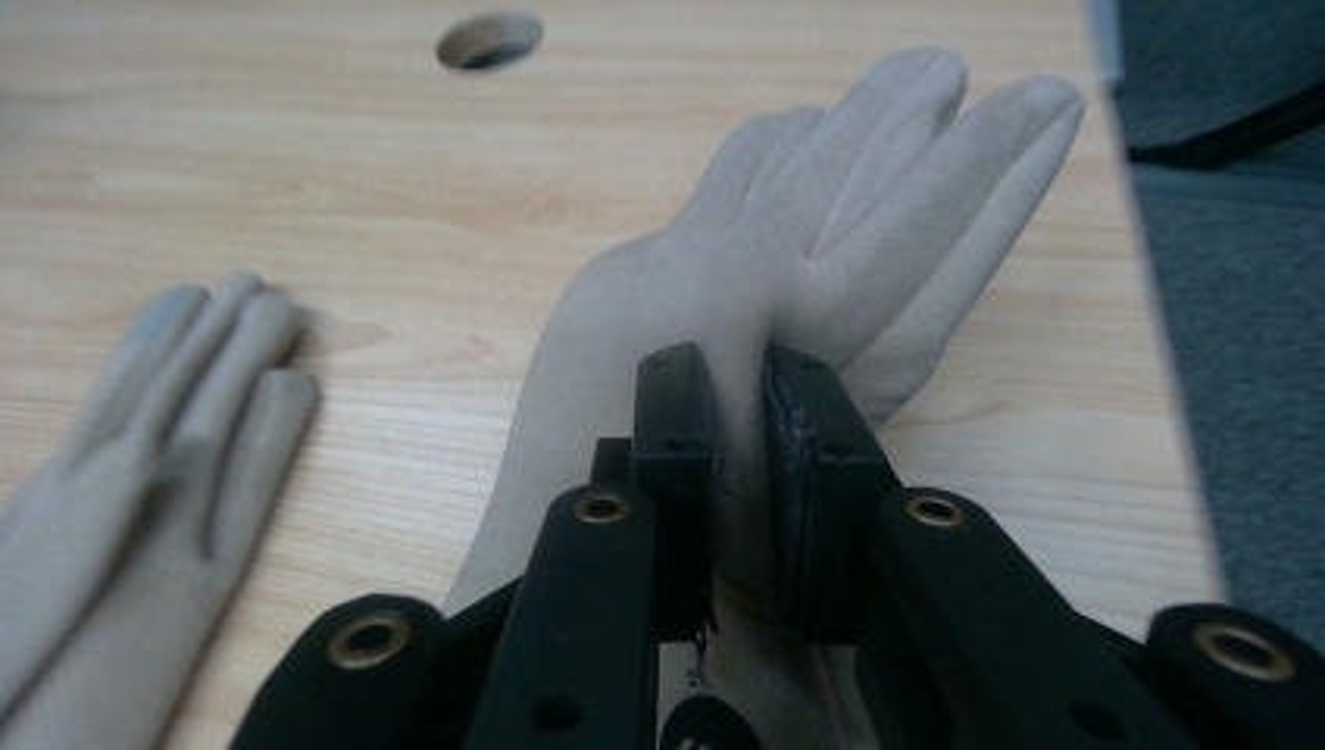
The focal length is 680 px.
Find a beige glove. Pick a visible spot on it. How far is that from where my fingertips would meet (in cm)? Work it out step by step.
Where the fingertips would meet: at (714, 426), depth ≈ 11.2 cm
Beige glove: at (129, 523), depth ≈ 15.8 cm
Ahead = object depth - fingertip depth = 15.8 - 11.2 = 4.6 cm
Right of the fingertips ≈ -13.3 cm
Down from the fingertips ≈ 2.6 cm
Distance = √(ahead² + right² + down²) = √(4.6² + (-13.3)² + 2.6²) = 14.3 cm
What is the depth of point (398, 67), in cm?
30.2
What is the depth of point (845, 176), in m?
0.123
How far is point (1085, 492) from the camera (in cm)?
16.3
